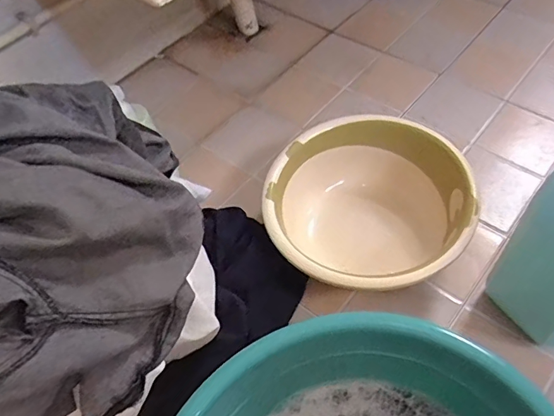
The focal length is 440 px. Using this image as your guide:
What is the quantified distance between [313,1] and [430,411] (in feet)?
3.61

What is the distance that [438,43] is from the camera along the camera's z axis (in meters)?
1.10

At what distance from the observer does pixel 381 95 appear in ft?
3.68

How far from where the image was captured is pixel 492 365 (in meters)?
0.43

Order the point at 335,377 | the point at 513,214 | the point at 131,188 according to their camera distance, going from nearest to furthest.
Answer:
the point at 131,188 < the point at 335,377 < the point at 513,214

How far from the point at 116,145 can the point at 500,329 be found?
575 mm

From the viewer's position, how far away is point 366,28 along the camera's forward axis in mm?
1186

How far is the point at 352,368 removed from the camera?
532mm

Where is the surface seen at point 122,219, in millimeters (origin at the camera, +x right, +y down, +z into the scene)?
(-132, 11, 402)

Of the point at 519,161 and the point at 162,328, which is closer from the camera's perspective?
the point at 162,328

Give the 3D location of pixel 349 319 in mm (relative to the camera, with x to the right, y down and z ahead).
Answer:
(81, 124, 482)

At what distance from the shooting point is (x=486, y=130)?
32.67 inches

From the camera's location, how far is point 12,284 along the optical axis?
37.1 centimetres

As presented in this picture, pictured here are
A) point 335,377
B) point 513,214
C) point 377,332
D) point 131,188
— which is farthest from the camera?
point 513,214

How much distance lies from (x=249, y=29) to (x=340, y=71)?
245 mm

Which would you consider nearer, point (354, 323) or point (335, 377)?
point (354, 323)

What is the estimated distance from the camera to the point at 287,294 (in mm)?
693

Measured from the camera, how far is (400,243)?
2.456 ft

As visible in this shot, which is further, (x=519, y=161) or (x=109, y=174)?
(x=519, y=161)

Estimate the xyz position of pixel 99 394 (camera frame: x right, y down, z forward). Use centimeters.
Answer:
(-15.8, 16.8, 40.8)

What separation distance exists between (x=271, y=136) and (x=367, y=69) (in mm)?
338

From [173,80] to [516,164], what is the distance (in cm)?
76.8

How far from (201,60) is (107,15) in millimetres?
209
